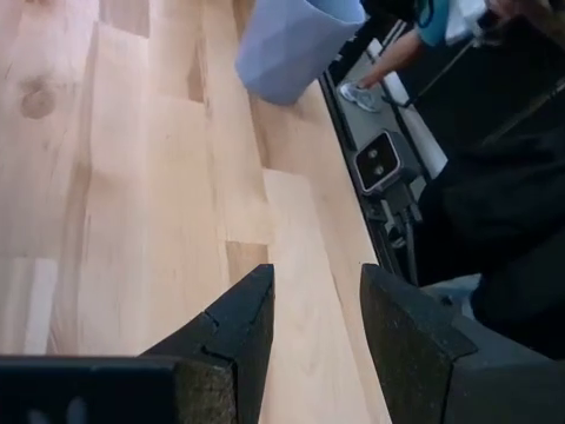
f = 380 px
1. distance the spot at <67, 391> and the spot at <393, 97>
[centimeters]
271.7cm
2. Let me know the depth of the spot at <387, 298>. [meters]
0.083m
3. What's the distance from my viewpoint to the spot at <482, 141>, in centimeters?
205.1cm
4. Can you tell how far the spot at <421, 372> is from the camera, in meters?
0.069m
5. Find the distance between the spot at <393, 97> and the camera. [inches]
99.4in
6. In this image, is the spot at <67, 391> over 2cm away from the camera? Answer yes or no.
yes
